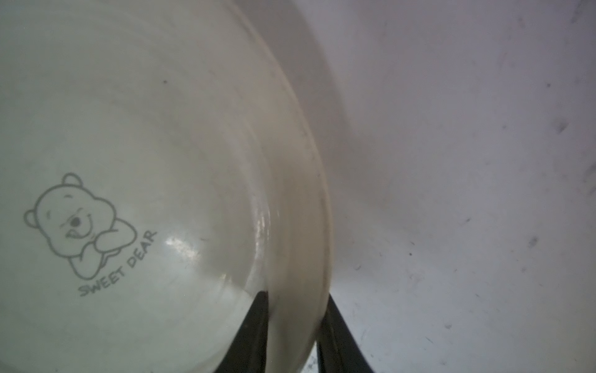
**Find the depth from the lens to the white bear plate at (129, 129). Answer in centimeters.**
roughly 8.3 centimeters

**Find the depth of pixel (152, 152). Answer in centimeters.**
roughly 8.6 centimeters

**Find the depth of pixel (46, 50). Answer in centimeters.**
roughly 7.8 centimeters

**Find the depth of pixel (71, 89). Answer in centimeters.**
roughly 8.0 centimeters

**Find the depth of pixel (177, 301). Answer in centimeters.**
roughly 9.9 centimeters

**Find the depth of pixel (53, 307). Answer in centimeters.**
roughly 9.2 centimeters

